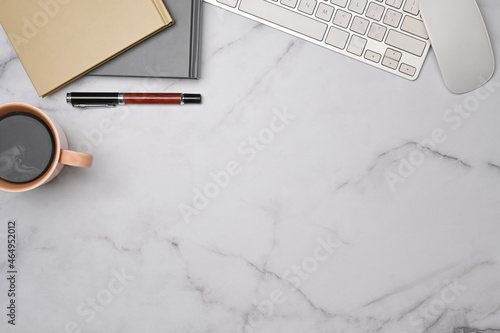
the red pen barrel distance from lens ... 72.7 cm
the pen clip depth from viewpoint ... 73.0 cm
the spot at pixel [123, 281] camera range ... 73.4 cm
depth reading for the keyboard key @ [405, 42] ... 73.2 cm
